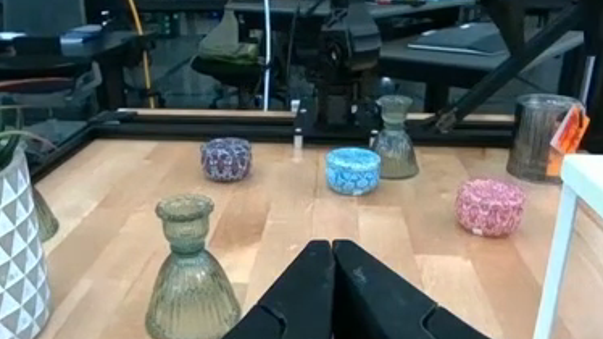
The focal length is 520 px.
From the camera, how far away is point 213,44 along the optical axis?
3276mm

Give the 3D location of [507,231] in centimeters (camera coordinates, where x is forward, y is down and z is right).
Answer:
(50.8, 6.0, 19.6)

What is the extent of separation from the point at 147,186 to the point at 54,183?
0.389 ft

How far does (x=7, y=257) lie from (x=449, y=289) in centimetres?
33.0

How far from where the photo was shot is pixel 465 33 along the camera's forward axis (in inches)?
51.92

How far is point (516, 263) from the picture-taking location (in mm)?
469

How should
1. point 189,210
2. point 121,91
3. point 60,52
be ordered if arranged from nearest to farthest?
1. point 189,210
2. point 60,52
3. point 121,91

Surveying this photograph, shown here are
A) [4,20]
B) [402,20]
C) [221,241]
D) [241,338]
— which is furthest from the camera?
[4,20]

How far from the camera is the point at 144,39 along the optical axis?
99.36 inches

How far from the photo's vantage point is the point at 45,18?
3.022m

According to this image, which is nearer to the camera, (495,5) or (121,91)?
(495,5)

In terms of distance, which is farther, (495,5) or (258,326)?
(495,5)

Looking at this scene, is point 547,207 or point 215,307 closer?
point 215,307

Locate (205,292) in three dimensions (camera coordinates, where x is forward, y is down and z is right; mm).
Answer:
(355, 85, -66)

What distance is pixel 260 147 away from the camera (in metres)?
0.764

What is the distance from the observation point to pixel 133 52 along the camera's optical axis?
2.479 meters

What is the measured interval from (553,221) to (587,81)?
11.65 inches

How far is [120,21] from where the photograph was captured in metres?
3.160

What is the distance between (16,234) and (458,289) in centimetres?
33.4

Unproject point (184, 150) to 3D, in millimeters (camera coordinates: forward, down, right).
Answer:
(745, -27, -169)

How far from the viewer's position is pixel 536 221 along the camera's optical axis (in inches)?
21.59

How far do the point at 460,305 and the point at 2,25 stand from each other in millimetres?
3362

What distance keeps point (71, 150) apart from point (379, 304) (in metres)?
0.734
